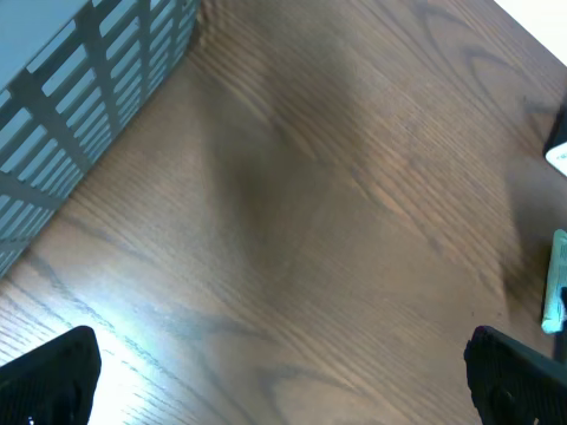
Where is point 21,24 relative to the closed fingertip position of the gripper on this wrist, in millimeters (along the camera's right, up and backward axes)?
(-88, 99, -34)

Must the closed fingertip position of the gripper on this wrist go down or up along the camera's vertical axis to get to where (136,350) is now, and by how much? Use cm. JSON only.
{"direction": "down", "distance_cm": 9.2}

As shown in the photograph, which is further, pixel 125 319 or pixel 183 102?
pixel 183 102

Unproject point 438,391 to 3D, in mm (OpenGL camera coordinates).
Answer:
(172, -198, -423)

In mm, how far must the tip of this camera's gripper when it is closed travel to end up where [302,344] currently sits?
311

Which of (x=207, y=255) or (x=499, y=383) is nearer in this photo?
(x=499, y=383)

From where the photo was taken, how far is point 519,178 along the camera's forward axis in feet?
1.612

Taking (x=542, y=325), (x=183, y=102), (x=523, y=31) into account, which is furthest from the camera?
(x=523, y=31)

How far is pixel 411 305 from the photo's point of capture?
42.8 centimetres

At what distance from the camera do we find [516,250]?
0.476m

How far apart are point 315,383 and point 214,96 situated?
31.1cm

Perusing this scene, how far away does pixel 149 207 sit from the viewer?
0.365 meters

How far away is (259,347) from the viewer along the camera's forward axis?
377mm

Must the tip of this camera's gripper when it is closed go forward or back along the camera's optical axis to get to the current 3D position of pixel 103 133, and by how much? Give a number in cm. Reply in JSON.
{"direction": "forward", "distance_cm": 20.8}

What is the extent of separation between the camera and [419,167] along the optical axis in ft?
1.486

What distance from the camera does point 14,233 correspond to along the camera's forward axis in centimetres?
26.6

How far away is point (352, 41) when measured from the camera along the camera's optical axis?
0.449m

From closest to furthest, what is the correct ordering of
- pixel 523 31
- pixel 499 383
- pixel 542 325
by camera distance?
pixel 499 383
pixel 542 325
pixel 523 31

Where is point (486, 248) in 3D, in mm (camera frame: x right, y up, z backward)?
(244, -44, -464)

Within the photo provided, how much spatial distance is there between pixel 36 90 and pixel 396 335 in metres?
0.392

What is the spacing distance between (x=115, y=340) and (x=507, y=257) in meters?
0.449

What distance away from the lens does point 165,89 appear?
1.256ft

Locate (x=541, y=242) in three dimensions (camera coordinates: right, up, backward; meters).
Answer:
(0.329, -0.038, -0.488)

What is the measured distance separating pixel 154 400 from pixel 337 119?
339 mm

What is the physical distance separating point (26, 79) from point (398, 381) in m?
0.419

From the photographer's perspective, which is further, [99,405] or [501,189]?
[501,189]

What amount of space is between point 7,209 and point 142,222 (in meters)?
0.144
